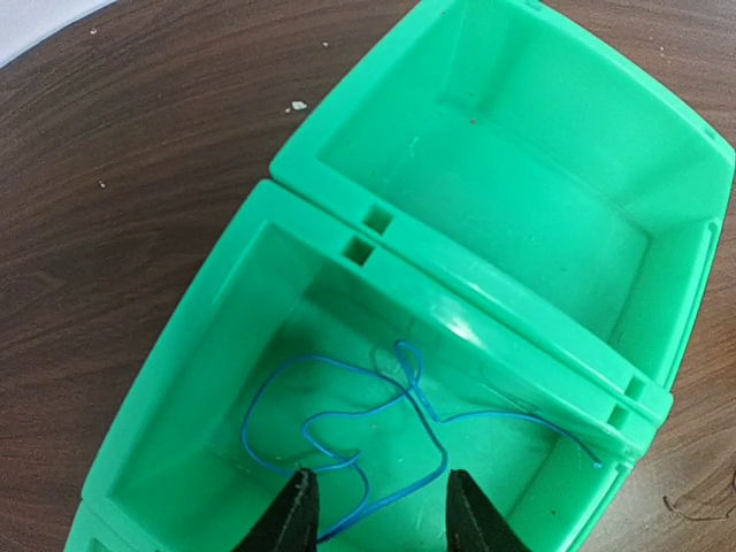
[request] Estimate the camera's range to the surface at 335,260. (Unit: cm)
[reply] 10.0 cm.
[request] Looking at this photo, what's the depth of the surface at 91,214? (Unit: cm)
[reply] 18.4 cm.
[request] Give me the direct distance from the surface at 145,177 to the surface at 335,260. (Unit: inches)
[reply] 6.3 in.
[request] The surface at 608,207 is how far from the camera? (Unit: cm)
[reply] 18.4 cm.
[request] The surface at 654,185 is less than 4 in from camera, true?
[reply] No.
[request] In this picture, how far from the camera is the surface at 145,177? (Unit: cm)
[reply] 18.7 cm.
